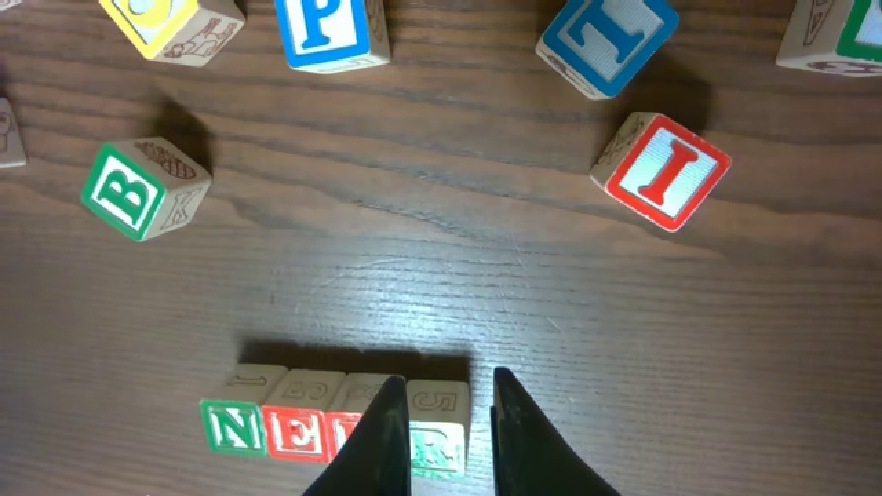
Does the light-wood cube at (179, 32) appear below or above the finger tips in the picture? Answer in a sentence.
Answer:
The light-wood cube at (179, 32) appears above the finger tips in the picture.
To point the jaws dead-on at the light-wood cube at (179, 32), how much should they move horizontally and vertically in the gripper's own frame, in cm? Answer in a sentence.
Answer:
To center the light-wood cube at (179, 32) on the tool axis, the gripper moves 9.0 centimetres left and 7.5 centimetres up.
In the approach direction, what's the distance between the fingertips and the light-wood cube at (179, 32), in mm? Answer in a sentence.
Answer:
The gripper's remaining advance to be level with the light-wood cube at (179, 32) is 99 millimetres.
